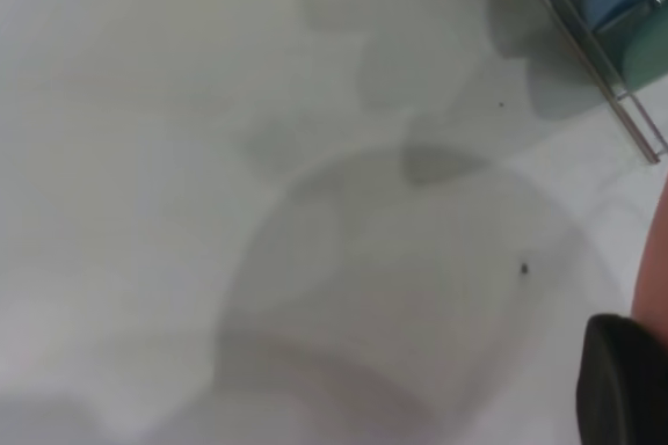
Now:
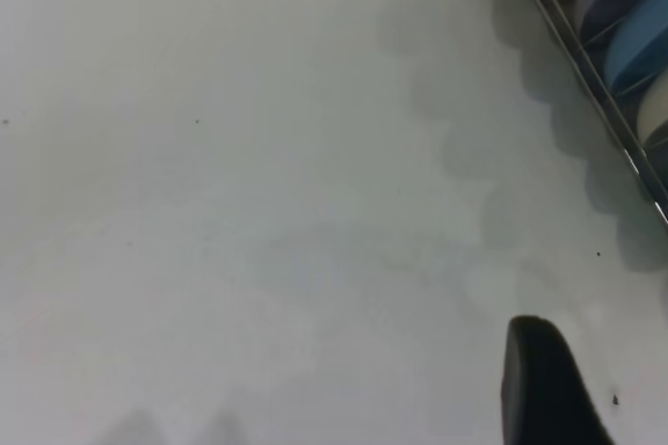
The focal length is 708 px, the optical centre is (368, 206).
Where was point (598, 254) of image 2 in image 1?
[503, 104]
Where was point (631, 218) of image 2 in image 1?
[544, 58]
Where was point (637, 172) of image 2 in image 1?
[548, 2]
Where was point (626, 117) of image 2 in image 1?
out of view
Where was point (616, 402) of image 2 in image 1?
[525, 271]
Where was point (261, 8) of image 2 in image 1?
out of view
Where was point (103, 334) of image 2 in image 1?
out of view
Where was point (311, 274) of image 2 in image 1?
[128, 166]
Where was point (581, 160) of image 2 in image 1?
out of view
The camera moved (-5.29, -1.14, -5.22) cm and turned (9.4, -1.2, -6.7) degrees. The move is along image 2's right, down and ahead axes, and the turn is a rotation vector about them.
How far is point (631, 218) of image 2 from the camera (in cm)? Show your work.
Same point in image 1: (544, 58)
Lens distortion: small
Without the rotation = (544, 58) rotated by (-9.4, 1.2, 6.7) degrees = (566, 197)
Shift in x = 566 - 631 = -65 px
Pixels from centre = 566 - 368 = 198 px
Depth = (focal length * move right - pixels from centre * move ahead) / shift = (708 * (-5.29) - 198 * (-5.22)) / (-65) = (-3745.32 - (-1033.56)) / (-65) = -2711.76 / (-65) = 41.7 cm
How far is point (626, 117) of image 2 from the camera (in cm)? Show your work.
Same point in image 1: out of view, so can't triangulate
Depth by eye ≈ 42.9 cm
